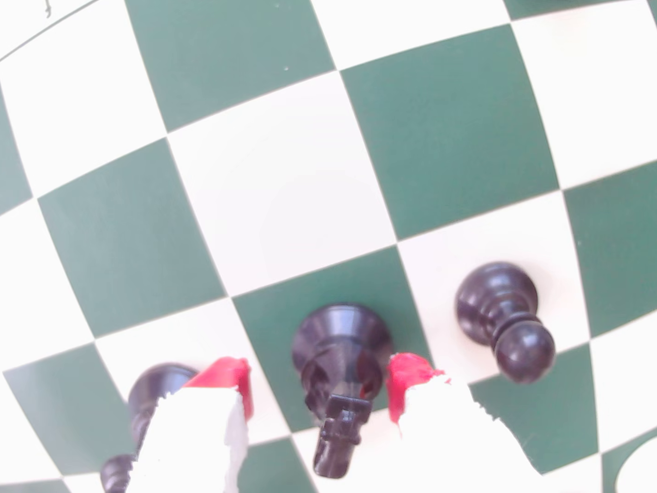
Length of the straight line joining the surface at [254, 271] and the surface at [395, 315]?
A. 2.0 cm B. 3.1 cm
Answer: B
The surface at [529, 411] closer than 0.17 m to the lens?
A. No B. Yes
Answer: B
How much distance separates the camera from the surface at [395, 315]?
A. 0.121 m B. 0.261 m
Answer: A
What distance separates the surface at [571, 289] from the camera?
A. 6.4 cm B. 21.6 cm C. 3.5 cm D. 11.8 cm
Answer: D
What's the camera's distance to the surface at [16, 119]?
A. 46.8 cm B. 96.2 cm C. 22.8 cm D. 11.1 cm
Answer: D
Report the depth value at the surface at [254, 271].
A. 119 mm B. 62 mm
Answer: A
